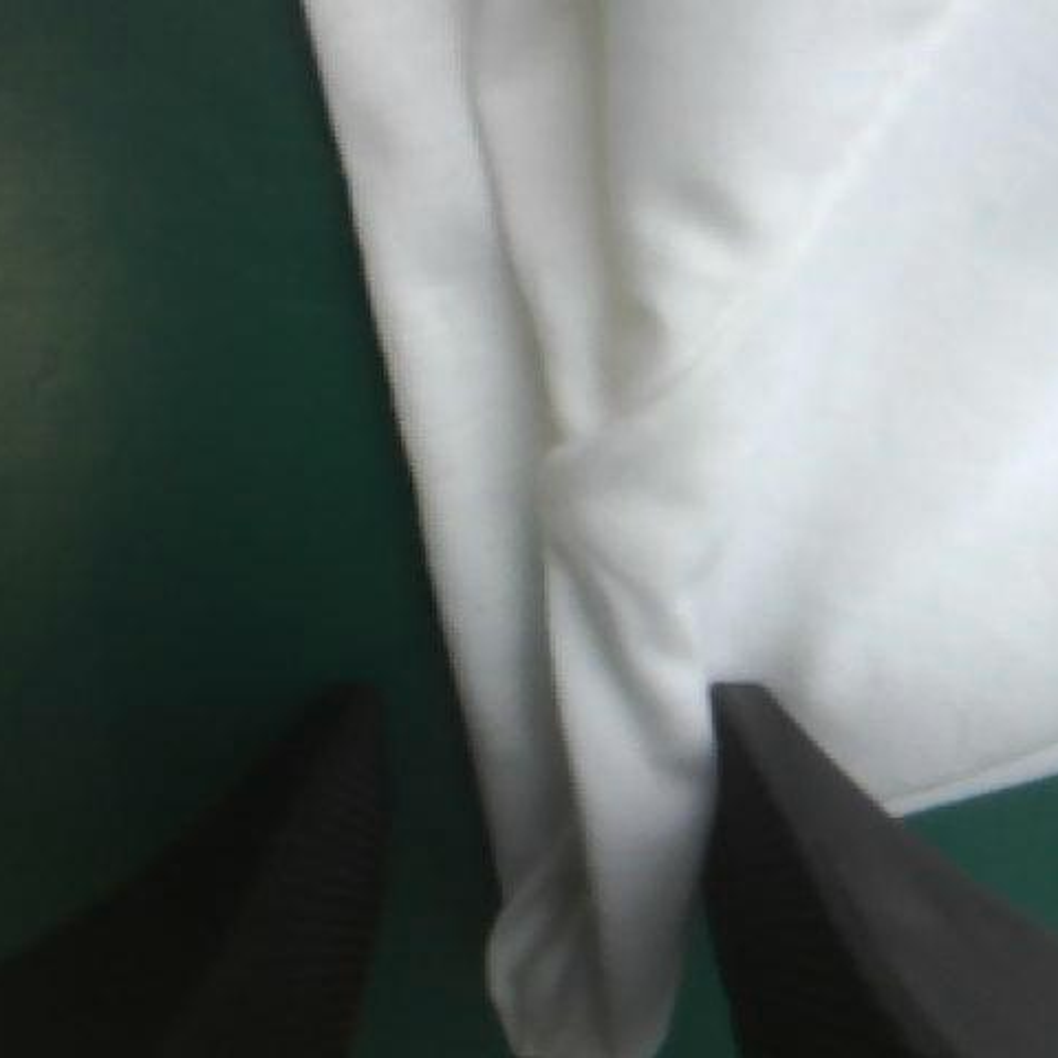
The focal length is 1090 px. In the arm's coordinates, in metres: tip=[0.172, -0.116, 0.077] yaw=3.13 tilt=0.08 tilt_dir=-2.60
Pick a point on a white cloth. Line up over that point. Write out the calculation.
White cloth: pixel (818, 329)
Going straight down, the gripper lands at: (556, 760)
Gap right in the image ~ 0.026 m
Gap up in the image ~ 0.046 m
Image right, in the arm's axes = (cos(yaw), sin(yaw)) = (cos(3.13), sin(3.13)) = (-1.000, 0.012)
Image up, in the arm's axes = (-sin(yaw), cos(yaw)) = (-0.012, -1.000)
Move = gap right * image right + gap up * image up = 0.026 * (-1.000, 0.012) + 0.046 * (-0.012, -1.000) = (-0.027, -0.046) m
Target = tip + move = (0.172, -0.116) + (-0.027, -0.046) = (0.145, -0.162) m
Length of the move = sqrt((-0.027)**2 + (-0.046)**2) = 0.053 m
Lined up already (within 0.02 m)? 0.053 >= 0.02, so no
